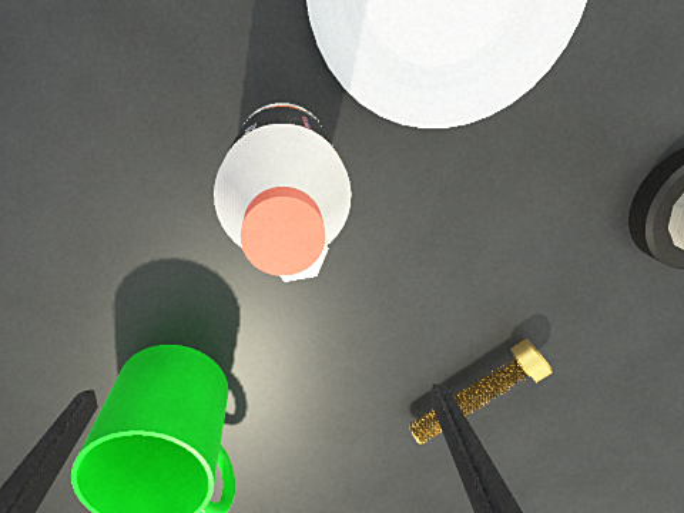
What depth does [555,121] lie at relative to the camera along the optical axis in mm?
312

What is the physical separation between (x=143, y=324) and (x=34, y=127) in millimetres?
153

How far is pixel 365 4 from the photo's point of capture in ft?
0.87

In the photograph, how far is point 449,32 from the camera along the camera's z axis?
27.7cm

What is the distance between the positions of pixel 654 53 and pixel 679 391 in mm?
295

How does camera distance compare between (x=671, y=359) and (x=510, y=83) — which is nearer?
(x=510, y=83)

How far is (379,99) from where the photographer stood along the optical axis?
0.28 m

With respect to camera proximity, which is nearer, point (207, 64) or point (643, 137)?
point (207, 64)

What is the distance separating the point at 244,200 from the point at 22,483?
11.4 cm

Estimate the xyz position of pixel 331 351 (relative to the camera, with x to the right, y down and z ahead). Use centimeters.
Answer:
(-1.0, 7.6, 36.6)

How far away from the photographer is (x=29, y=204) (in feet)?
0.95

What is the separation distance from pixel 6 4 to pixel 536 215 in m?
0.36

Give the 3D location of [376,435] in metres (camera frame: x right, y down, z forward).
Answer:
(0.030, 0.160, 0.409)

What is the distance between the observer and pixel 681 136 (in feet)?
1.07

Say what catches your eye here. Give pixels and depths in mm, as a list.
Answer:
- mug [154,466]: 342 mm
- bottle [282,210]: 154 mm
- bolt [488,388]: 374 mm

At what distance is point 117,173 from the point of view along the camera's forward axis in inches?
11.36

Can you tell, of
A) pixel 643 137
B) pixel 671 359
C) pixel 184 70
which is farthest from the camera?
pixel 671 359

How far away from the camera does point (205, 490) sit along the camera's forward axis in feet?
0.99
